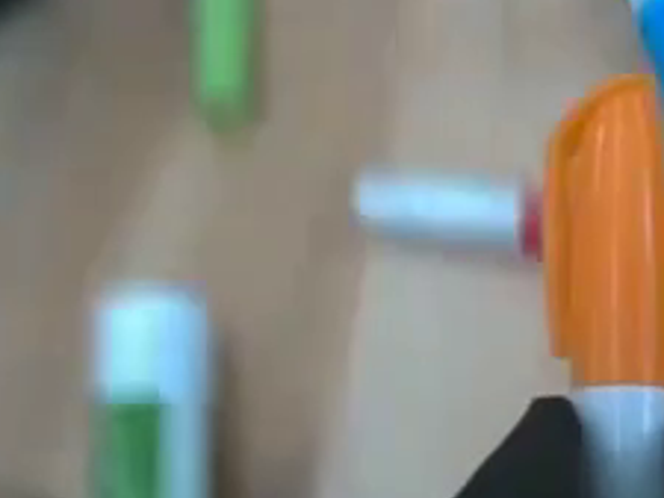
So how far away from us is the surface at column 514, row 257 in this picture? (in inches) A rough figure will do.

7 in.

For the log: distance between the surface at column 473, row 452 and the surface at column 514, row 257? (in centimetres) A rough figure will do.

4 cm.

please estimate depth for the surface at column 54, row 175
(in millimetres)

203 mm.

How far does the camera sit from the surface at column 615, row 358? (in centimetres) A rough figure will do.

10 cm.

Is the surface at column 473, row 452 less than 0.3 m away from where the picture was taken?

Yes.

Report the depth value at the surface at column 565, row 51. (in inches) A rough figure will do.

7 in.

